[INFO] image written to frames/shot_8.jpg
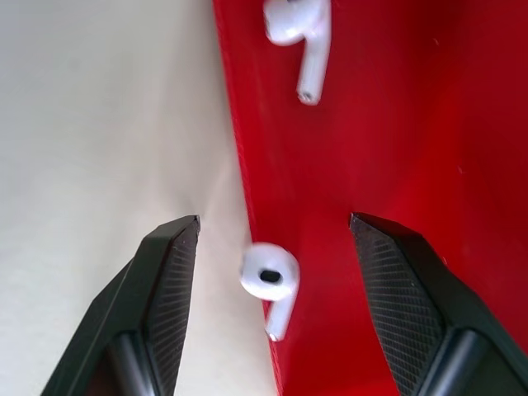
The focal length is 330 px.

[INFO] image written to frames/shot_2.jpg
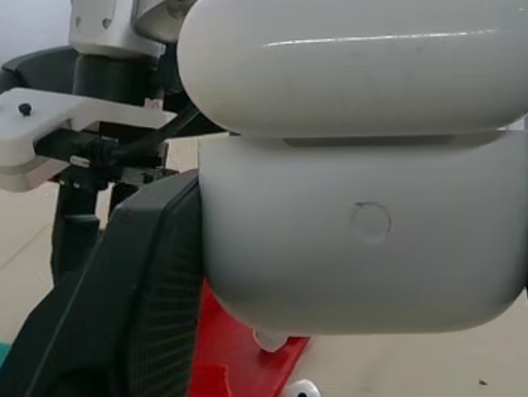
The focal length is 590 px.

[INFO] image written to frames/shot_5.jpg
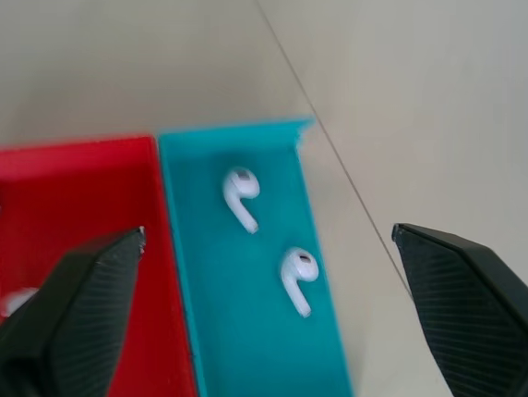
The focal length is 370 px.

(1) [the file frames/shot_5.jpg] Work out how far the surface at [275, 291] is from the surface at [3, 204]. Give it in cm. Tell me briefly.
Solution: Best guess: 17.6 cm.
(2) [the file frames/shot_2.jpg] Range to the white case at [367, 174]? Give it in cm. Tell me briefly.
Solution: Around 8.3 cm.
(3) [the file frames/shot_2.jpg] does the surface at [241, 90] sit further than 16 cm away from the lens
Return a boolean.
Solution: False
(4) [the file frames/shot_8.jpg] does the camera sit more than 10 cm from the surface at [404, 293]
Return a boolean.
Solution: False
